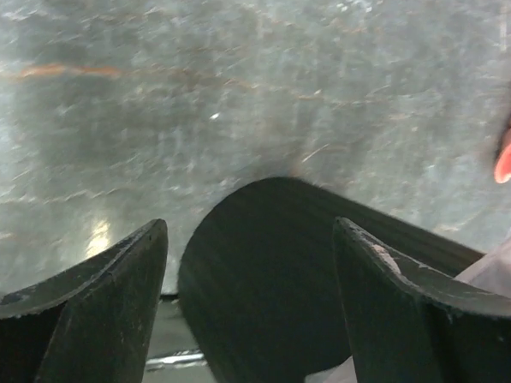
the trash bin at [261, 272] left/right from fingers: right: 0.8cm
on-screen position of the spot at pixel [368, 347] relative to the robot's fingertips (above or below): below
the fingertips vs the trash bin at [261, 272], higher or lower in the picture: higher
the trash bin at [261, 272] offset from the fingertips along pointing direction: 3.1cm
